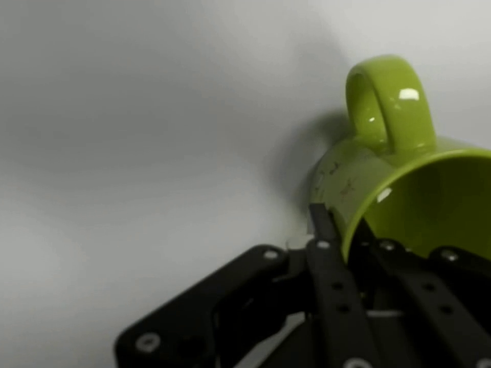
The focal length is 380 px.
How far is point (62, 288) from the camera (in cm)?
24.7
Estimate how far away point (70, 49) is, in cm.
19.7
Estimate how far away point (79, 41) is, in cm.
19.6
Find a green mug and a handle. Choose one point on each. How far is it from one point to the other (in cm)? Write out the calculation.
Green mug: at (440, 192), depth: about 20.2 cm
Handle: at (385, 93), depth: about 14.5 cm
Offset in the image plane: about 6.1 cm
Depth offset = 20.2 - 14.5 = 5.7 cm
Distance = sqrt(offset in the image plane^2 + depth offset^2) = sqrt(6.1^2 + 5.7^2) = 8.3 cm
